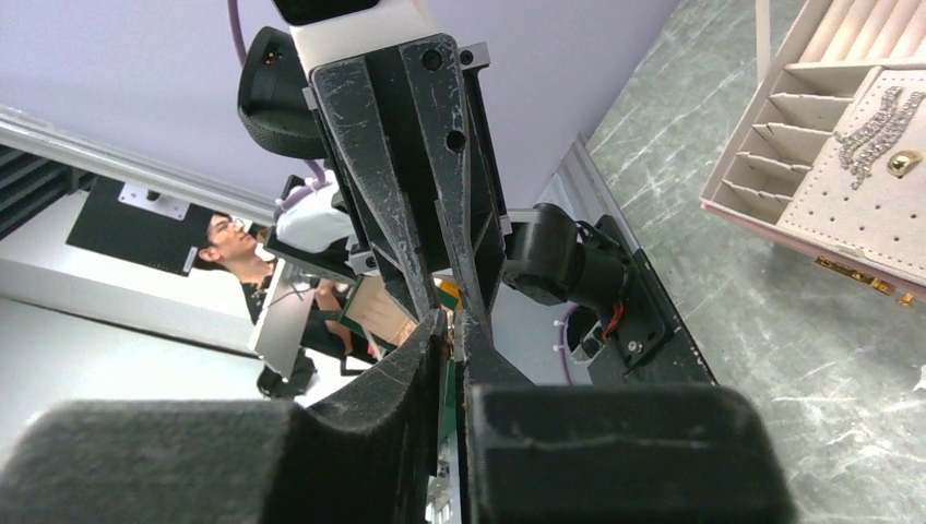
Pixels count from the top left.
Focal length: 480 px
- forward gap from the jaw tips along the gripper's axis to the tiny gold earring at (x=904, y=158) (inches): 4.0
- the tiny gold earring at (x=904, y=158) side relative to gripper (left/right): right
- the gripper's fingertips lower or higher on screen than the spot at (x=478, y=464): higher
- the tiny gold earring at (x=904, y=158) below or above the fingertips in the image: above
